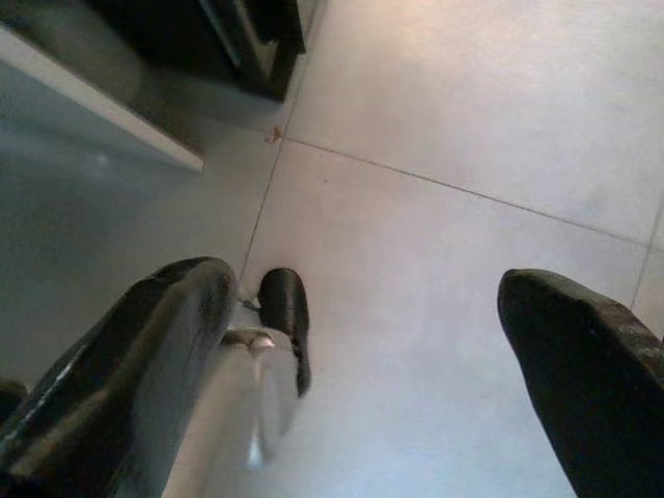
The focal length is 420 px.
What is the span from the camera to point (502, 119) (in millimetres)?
614

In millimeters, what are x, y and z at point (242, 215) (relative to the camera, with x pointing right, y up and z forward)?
(-132, 45, 617)

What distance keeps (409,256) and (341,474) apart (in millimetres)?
343

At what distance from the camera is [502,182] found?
61.8 centimetres

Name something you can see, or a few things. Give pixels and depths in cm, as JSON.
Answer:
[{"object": "door", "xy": [93, 105], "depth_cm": 37.6}]

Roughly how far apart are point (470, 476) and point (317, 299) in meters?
0.35

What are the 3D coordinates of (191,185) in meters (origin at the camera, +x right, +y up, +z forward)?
(-0.207, 0.090, 0.617)

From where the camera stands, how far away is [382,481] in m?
0.62

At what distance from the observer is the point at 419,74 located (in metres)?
0.61

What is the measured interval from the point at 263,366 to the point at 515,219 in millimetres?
452

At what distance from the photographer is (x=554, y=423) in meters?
0.08

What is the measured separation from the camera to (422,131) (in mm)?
614

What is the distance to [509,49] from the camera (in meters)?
0.61

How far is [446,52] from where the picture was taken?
610 mm

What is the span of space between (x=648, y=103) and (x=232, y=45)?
1.959ft
